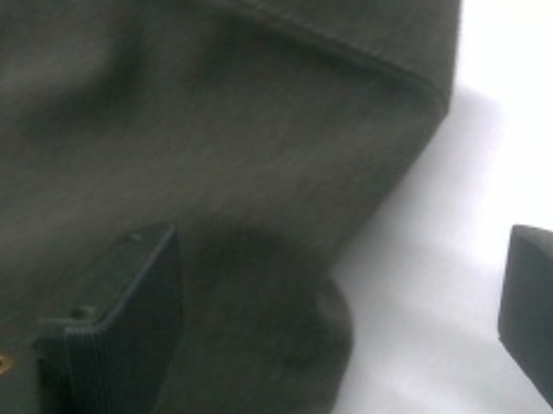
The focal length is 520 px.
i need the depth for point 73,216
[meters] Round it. 0.14 meters
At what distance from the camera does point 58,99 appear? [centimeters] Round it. 15 centimeters
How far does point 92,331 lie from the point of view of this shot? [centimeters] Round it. 7 centimeters
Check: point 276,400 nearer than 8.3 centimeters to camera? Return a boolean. false
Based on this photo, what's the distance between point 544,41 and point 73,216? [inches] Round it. 6 inches
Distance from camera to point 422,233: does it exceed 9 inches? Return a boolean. false
